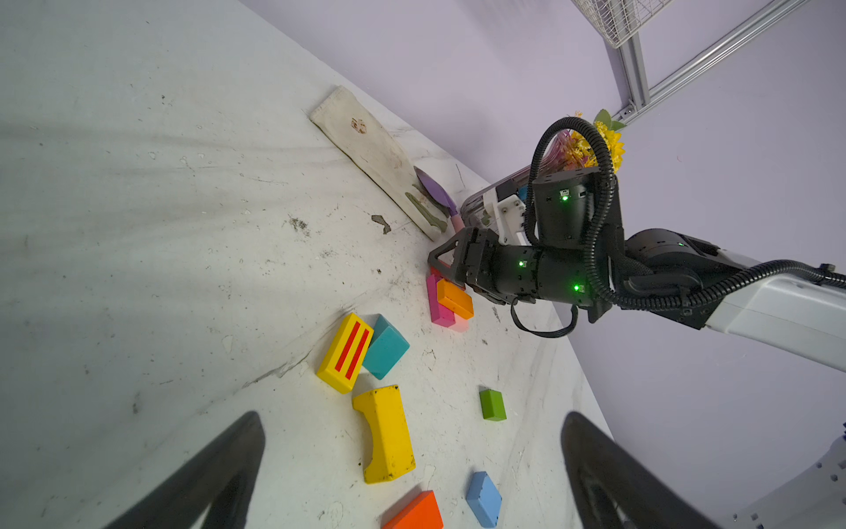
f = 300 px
The correct sideways move for the gripper to line up with the teal block at (389, 346) is to the left.
To line up with the gripper, the pink block at (442, 314) must be moved to the left in this image.
The way the green block at (491, 397) must go, vertically in the frame, to land at the pink block at (442, 314) is up.
On the horizontal axis of the image, the gripper is positioned relative to the green block at (491, 397) on the left.
